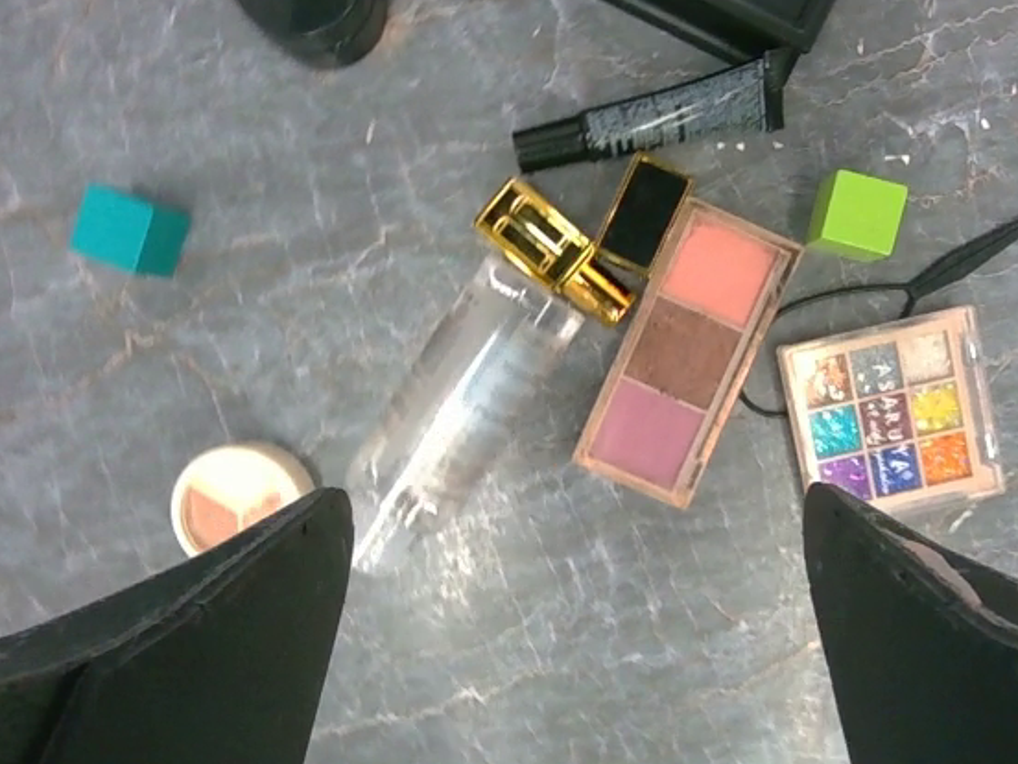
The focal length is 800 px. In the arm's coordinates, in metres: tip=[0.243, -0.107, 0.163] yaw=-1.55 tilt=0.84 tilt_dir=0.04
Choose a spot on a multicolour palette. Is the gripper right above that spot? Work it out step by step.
Multicolour palette: pixel (884, 384)
Spot straight below the gripper: (583, 440)
Gap right in the image ≈ 0.110 m
Gap up in the image ≈ 0.021 m
Image right, in the arm's axes = (cos(yaw), sin(yaw)) = (cos(-1.55), sin(-1.55)) = (0.021, -1.000)
Image up, in the arm's axes = (-sin(yaw), cos(yaw)) = (1.000, 0.021)
Move = gap right * image right + gap up * image up = 0.110 * (0.021, -1.000) + 0.021 * (1.000, 0.021) = (0.023, -0.110) m
Goal = tip + move = (0.243, -0.107) + (0.023, -0.110) = (0.266, -0.217) m
Distance to move = sqrt(0.023^2 + (-0.110)^2) = 0.112 m
Lined up (within 0.02 m)? 0.112 >= 0.02, so no
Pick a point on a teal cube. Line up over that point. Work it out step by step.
Teal cube: pixel (130, 229)
Spot straight below the gripper: (583, 440)
Gap right in the image ≈ -0.155 m
Gap up in the image ≈ 0.074 m
Image right, in the arm's axes = (cos(yaw), sin(yaw)) = (cos(-1.55), sin(-1.55)) = (0.021, -1.000)
Image up, in the arm's axes = (-sin(yaw), cos(yaw)) = (1.000, 0.021)
Move = gap right * image right + gap up * image up = -0.155 * (0.021, -1.000) + 0.074 * (1.000, 0.021) = (0.071, 0.157) m
Goal = tip + move = (0.243, -0.107) + (0.071, 0.157) = (0.314, 0.050) m
Distance to move = sqrt(0.071^2 + 0.157^2) = 0.172 m
Lined up already (within 0.02 m)? 0.172 >= 0.02, so no
